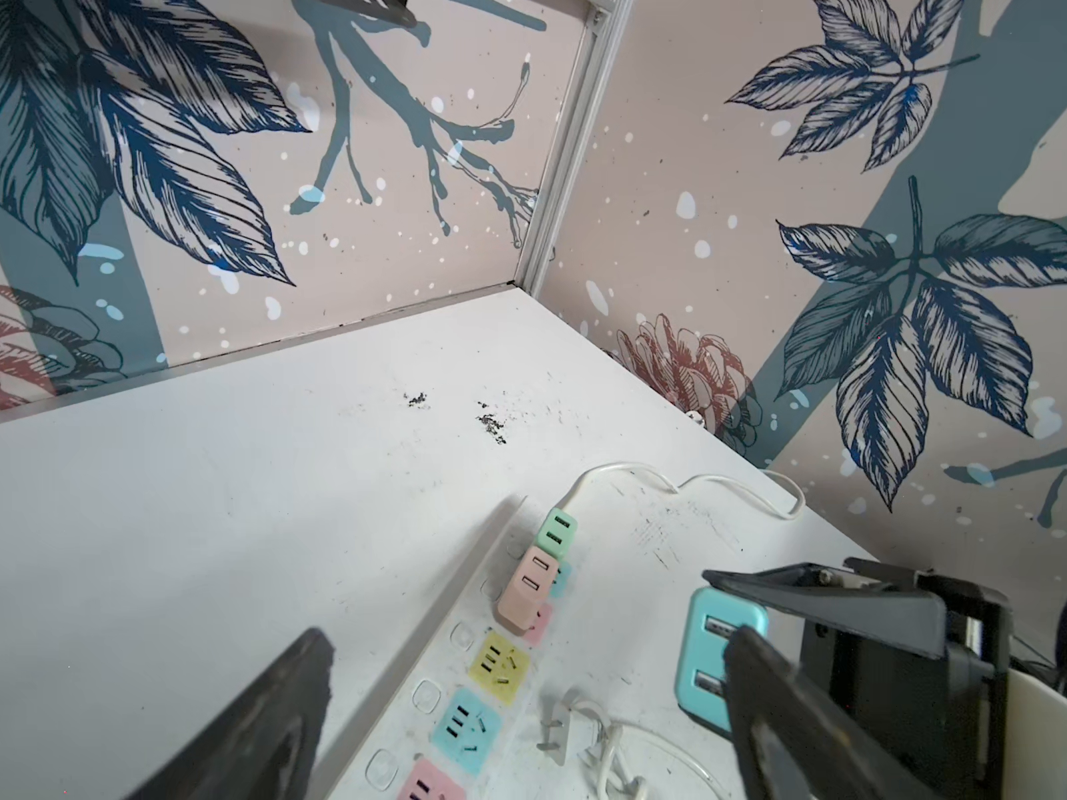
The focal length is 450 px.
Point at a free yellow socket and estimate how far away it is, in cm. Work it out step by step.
Pixel: (499, 668)
Endpoints: (478, 653), (521, 681)
Size in pixels = sqrt((521 - 478)^2 + (681 - 653)^2) = 51 px
Actual size: about 3.5 cm
Distance = focal length * actual size / size in pixels = 450 * 3.5 / 51 = 30.9 cm
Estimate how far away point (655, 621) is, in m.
0.411
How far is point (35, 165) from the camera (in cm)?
33.9
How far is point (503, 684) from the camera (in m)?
0.307
